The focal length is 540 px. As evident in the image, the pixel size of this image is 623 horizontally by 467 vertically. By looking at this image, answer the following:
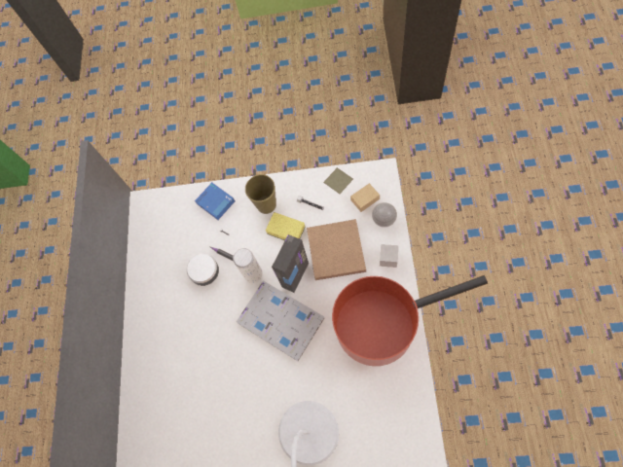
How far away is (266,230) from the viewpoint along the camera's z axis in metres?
1.477

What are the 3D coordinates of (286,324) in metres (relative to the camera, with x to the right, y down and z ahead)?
(-0.064, 0.234, 1.384)

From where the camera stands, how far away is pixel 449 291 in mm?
1265

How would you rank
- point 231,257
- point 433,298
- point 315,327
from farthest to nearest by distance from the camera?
point 231,257 → point 315,327 → point 433,298

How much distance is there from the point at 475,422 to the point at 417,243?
76.6 centimetres

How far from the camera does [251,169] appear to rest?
104.44 inches

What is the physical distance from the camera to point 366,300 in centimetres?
140.3

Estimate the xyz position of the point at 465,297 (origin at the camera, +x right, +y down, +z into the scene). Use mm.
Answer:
(647, 268, 2322)

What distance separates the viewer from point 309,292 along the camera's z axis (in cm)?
142.8

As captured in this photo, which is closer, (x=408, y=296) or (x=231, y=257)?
(x=408, y=296)

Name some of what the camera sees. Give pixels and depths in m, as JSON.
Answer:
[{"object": "sponge", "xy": [284, 227], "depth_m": 1.475}, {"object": "tile", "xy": [338, 180], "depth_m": 1.542}, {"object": "can", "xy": [202, 269], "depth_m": 1.442}, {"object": "book", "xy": [280, 320], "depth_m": 1.389}]

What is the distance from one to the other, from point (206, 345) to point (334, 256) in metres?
0.409

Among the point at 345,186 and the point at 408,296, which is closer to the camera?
the point at 408,296

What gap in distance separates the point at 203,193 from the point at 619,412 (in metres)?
1.756

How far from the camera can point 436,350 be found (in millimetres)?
2250

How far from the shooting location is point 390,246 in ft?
4.618

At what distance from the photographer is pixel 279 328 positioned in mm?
1382

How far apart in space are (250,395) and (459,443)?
3.700 ft
